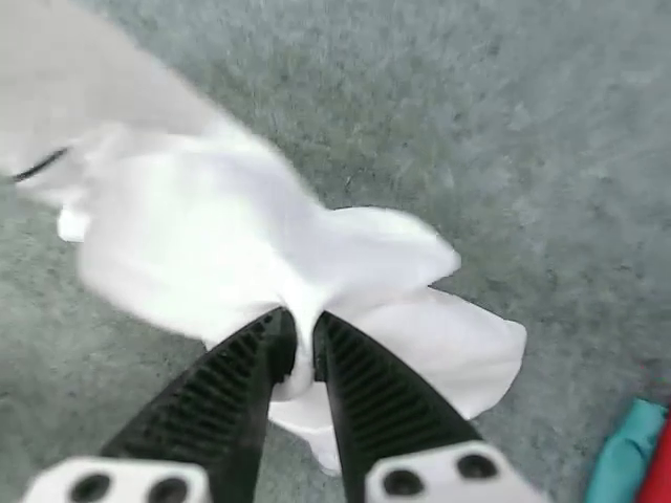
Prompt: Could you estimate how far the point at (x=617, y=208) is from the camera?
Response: 9.3 inches

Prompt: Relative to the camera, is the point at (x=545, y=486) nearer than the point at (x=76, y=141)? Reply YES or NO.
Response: NO

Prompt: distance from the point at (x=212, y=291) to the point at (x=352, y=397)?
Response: 2.5 inches

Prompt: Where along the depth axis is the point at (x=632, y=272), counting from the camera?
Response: 9.2 inches

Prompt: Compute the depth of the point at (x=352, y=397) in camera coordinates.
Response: 3.8 inches

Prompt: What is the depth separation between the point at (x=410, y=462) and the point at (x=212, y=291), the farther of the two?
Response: 2.7 inches

